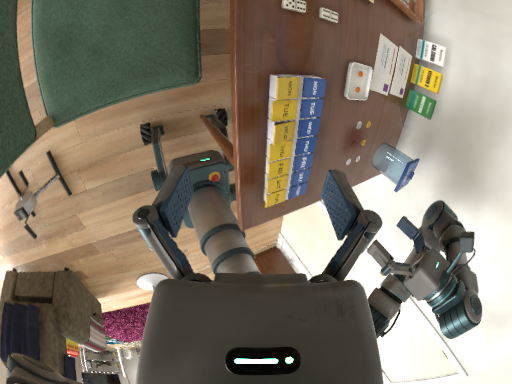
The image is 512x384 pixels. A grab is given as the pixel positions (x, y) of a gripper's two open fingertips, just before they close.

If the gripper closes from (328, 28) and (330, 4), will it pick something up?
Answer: Yes

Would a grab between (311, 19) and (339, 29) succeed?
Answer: No

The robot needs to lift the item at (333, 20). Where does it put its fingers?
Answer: [[326, 25], [328, 5]]

